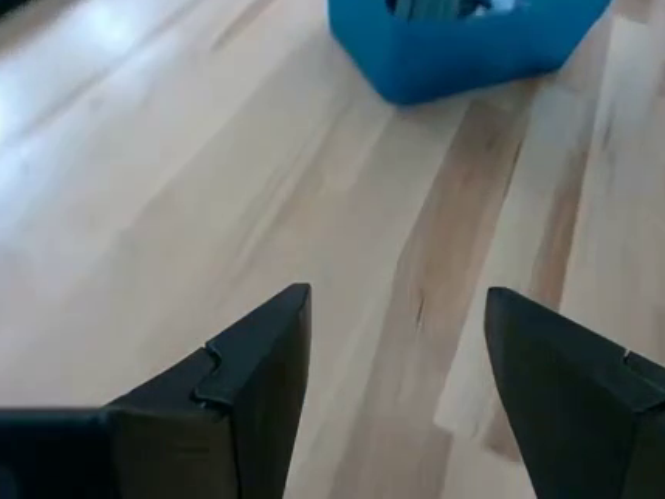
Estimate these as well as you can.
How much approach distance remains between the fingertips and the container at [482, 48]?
Roughly 9.8 inches ahead of the tips.
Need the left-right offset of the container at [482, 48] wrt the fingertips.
About 2.7 inches right, I think.
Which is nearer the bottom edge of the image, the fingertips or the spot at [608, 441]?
The spot at [608, 441] is closer to the bottom edge than the fingertips.
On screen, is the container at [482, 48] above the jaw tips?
Yes.
